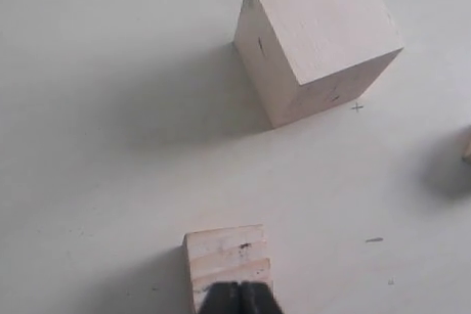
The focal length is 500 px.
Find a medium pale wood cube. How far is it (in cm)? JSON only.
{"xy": [318, 35], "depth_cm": 32.0}
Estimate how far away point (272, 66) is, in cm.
34.0
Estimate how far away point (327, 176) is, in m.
0.381
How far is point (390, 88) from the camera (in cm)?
40.8
